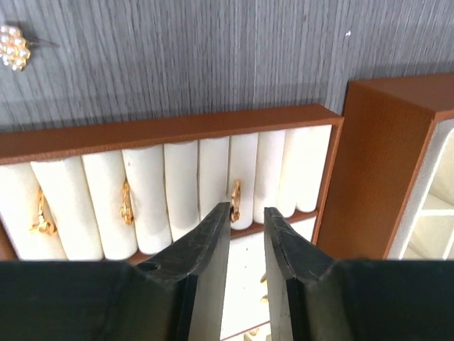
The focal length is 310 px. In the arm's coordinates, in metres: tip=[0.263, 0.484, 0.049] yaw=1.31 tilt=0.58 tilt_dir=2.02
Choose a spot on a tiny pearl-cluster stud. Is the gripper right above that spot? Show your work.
Tiny pearl-cluster stud: pixel (14, 52)
Spot straight below the gripper: (239, 202)
Error right in the picture ≈ -0.075 m
Error up in the picture ≈ 0.074 m
Picture right, in the arm's axes = (cos(yaw), sin(yaw)) = (cos(1.31), sin(1.31)) = (0.258, 0.966)
Picture up, in the arm's axes = (-sin(yaw), cos(yaw)) = (-0.966, 0.258)
Move = error right * picture right + error up * picture up = -0.075 * (0.258, 0.966) + 0.074 * (-0.966, 0.258) = (-0.091, -0.053) m
Goal = tip + move = (0.263, 0.484) + (-0.091, -0.053) = (0.172, 0.431) m
Length of the move = sqrt((-0.091)^2 + (-0.053)^2) = 0.105 m
Lined up (within 0.02 m)? 0.105 >= 0.02, so no
